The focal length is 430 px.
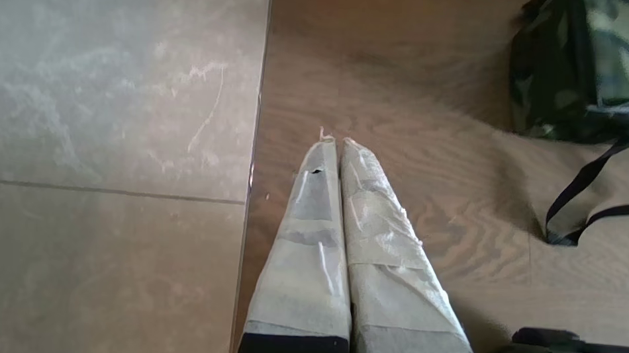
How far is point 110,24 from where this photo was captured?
72.2cm

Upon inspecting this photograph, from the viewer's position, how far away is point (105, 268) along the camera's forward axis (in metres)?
0.627

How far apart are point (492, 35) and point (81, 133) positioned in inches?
28.20

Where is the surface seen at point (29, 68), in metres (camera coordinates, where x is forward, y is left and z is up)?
(0.698, 0.484, 0.184)

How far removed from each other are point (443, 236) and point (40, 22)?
2.529ft

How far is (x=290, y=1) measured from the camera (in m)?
0.748

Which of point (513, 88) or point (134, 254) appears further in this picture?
point (513, 88)

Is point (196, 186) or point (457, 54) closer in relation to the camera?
point (196, 186)

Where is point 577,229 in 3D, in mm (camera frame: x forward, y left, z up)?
(680, -411, -82)

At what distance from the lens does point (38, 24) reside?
71.8 cm

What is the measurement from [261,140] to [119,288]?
1.024ft

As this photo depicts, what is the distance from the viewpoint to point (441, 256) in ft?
2.174

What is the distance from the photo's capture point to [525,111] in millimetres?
683

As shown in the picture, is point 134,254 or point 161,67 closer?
point 134,254

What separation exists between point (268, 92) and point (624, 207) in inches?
23.34

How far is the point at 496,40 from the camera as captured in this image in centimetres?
75.0

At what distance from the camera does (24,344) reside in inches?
23.66

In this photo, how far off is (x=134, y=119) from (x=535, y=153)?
2.158 ft

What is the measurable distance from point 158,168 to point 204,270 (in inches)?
6.96

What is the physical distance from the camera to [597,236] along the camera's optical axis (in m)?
0.682

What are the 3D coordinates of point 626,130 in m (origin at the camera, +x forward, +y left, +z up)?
(0.597, -0.427, 0.063)
